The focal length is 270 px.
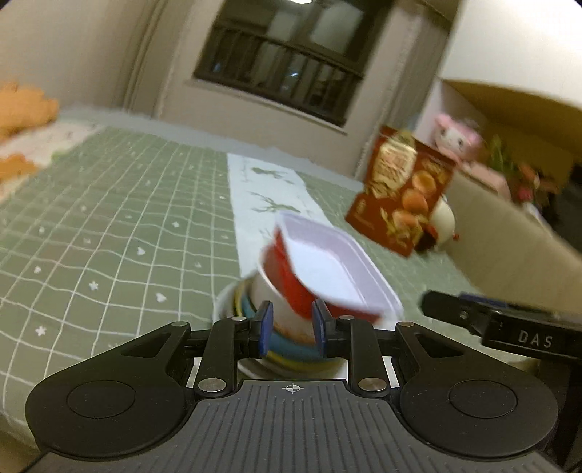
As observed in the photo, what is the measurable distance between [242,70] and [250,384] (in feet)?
7.974

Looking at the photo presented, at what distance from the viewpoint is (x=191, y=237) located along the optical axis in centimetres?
47.4

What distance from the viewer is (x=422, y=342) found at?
8.1 centimetres

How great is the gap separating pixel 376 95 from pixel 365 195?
176.2 cm

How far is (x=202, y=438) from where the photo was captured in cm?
4.2

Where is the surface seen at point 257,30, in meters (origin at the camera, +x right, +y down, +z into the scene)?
(-0.289, -1.768, 1.764)

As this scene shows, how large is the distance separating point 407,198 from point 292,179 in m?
0.434

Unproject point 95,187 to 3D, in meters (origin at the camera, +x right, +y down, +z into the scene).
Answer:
(-0.429, -0.117, 0.474)

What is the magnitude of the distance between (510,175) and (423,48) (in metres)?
1.605

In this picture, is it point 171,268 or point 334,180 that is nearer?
point 171,268

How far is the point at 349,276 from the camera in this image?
32.4 centimetres

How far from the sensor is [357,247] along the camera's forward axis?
33.9 centimetres

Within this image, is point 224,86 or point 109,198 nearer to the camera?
point 109,198

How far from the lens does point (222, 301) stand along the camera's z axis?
12.75 inches

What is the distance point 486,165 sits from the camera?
1.290 m

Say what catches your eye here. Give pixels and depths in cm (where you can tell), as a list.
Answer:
- tray (327, 262): 33.9 cm
- cardboard box (509, 233): 72.7 cm
- red bowl (287, 280)

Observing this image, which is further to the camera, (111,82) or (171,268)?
(111,82)

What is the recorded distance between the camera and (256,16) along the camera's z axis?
169.3 cm
